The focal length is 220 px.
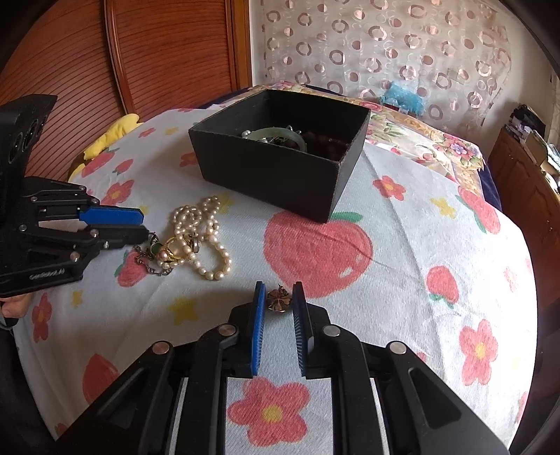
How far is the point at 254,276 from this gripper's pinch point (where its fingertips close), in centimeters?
2.2

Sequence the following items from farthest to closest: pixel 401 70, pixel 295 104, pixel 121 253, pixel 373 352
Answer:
pixel 401 70 > pixel 295 104 > pixel 121 253 > pixel 373 352

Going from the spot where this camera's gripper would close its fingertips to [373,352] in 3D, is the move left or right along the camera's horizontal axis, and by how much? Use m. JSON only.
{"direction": "right", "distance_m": 0.035}

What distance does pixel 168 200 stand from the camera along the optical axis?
18.3cm

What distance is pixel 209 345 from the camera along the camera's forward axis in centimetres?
6.7

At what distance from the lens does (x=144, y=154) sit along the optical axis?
24.5 centimetres

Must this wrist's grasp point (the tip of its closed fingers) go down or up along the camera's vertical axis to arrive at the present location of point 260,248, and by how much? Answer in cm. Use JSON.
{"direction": "up", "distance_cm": 2.8}

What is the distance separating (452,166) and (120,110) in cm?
145.9

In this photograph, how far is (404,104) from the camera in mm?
1305

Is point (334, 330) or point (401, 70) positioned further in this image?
point (401, 70)

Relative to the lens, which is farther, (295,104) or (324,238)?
(295,104)

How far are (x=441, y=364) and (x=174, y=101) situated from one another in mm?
1167

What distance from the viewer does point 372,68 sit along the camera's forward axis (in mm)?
1277

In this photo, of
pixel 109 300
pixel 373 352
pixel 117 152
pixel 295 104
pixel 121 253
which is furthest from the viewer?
pixel 117 152

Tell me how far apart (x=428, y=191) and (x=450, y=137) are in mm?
1165

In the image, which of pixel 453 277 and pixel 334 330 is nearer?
pixel 334 330

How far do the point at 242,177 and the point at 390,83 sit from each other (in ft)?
6.408

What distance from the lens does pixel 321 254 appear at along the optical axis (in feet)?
0.478

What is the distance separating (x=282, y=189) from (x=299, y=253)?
0.156 ft

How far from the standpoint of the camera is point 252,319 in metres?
0.086

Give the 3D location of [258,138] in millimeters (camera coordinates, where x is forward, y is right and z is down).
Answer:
(200, -20, -98)

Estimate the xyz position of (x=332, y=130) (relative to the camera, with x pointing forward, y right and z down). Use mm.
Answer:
(213, 59, -116)

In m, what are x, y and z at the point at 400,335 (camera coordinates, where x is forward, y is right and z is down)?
(0.108, 0.075, 0.062)

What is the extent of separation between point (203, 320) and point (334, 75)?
209.1 centimetres

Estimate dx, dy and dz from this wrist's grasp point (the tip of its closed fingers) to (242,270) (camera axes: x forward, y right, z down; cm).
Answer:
(1.1, -2.5, -1.4)

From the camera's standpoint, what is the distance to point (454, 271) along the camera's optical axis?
131mm

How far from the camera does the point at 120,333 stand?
0.109 metres
